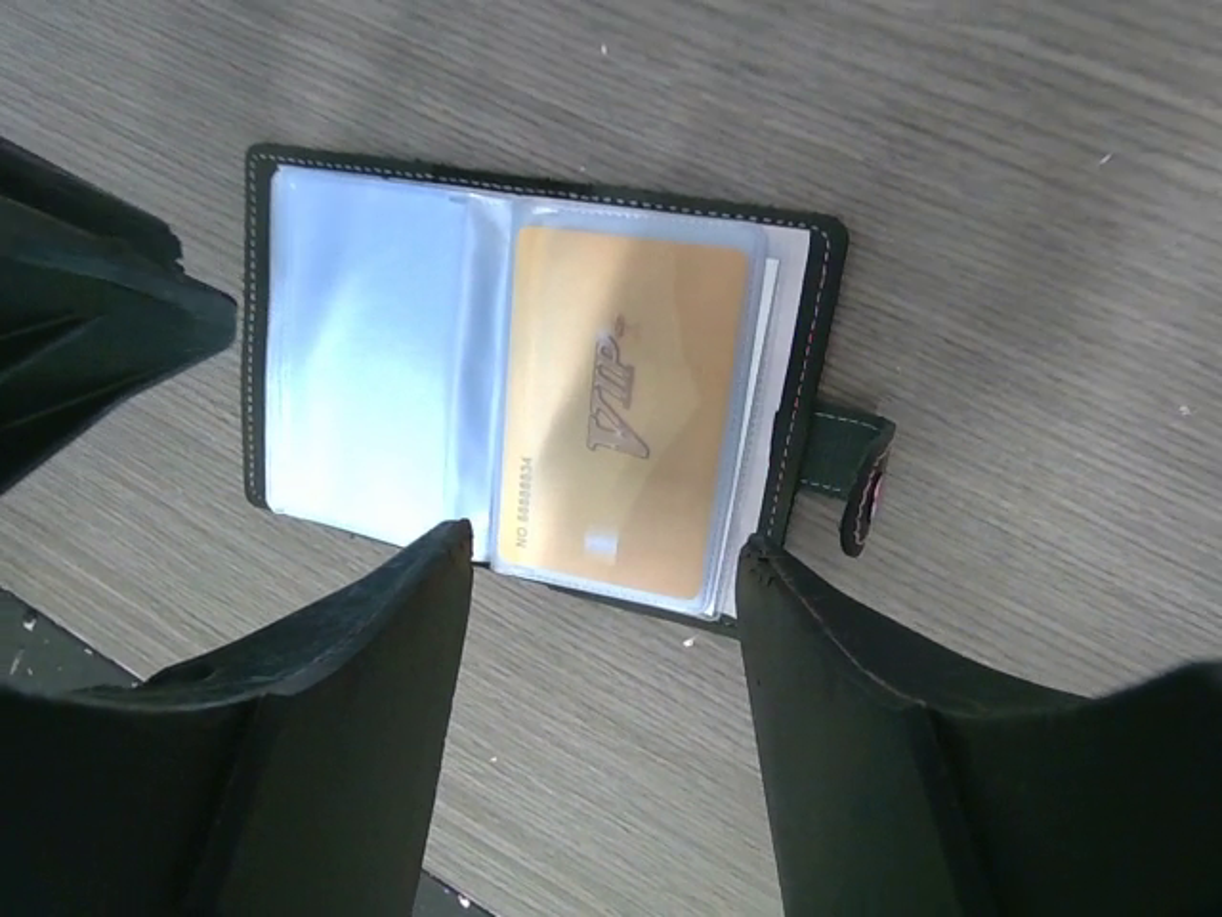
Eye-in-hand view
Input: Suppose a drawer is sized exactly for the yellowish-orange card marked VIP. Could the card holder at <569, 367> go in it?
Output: no
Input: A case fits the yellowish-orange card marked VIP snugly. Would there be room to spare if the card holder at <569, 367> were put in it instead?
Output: no
